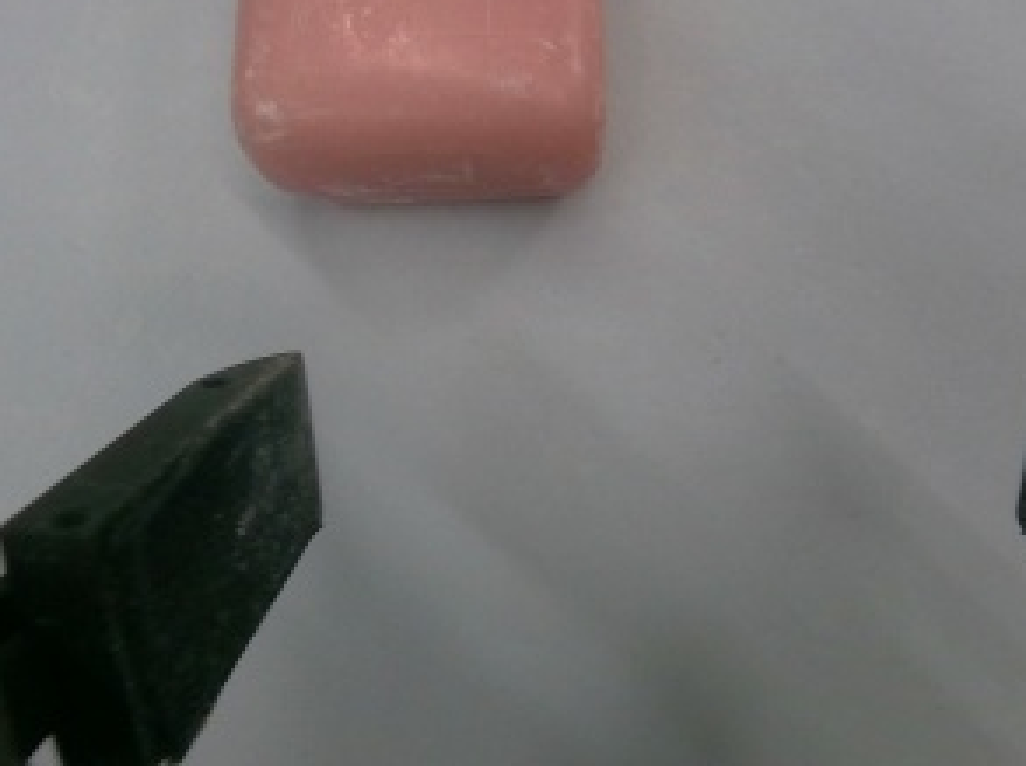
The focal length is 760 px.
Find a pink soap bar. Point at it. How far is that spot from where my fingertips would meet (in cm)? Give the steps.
Where the fingertips would meet: at (668, 390), depth ≈ 11.2 cm
Pink soap bar: at (418, 61), depth ≈ 10.1 cm
Ahead = object depth - fingertip depth = 10.1 - 11.2 = -1.1 cm
Right of the fingertips ≈ -3.4 cm
Down from the fingertips ≈ -4.4 cm
Distance = √(ahead² + right² + down²) = √((-1.1)² + (-3.4)² + (-4.4)²) = 5.7 cm
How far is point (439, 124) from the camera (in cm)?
10.2
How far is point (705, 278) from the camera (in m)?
0.126
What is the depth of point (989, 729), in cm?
11.4
